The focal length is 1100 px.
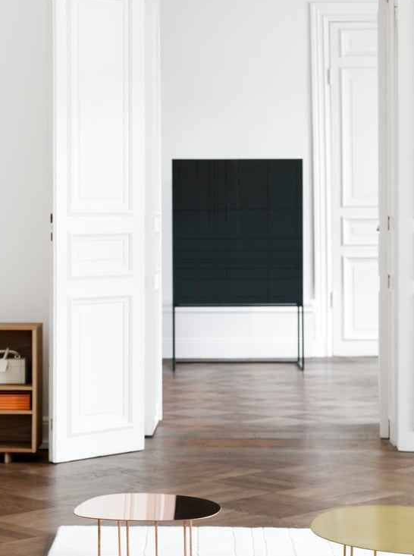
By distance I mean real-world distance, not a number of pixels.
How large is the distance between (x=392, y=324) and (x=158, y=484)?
168cm

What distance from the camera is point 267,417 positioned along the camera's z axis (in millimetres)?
6568

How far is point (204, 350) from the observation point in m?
9.59

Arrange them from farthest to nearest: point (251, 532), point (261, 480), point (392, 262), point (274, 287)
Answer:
point (274, 287)
point (392, 262)
point (261, 480)
point (251, 532)

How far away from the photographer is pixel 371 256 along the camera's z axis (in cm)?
971

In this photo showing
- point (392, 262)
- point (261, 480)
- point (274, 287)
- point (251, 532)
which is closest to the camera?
point (251, 532)

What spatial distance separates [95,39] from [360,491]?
2517 mm

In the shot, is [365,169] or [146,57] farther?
[365,169]

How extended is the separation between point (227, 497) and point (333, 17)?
19.9 feet

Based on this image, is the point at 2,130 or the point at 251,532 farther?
the point at 2,130

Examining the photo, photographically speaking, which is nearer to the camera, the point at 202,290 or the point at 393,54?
the point at 393,54

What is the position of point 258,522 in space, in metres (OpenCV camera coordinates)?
(0.19, 0.93, 4.16)

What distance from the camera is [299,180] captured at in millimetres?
9291

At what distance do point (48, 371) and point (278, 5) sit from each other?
5078 mm

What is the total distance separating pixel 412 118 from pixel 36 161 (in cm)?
194

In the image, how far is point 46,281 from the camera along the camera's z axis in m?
5.75

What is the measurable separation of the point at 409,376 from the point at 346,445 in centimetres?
49

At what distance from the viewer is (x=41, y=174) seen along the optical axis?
18.8 ft

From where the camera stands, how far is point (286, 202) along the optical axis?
9.32 m

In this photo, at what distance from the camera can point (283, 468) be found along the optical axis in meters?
5.16

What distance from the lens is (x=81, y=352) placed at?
5.41 metres

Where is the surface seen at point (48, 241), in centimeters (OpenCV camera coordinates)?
(-83, -19, 573)

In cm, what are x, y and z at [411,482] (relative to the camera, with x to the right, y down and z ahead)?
(91, 91, 490)
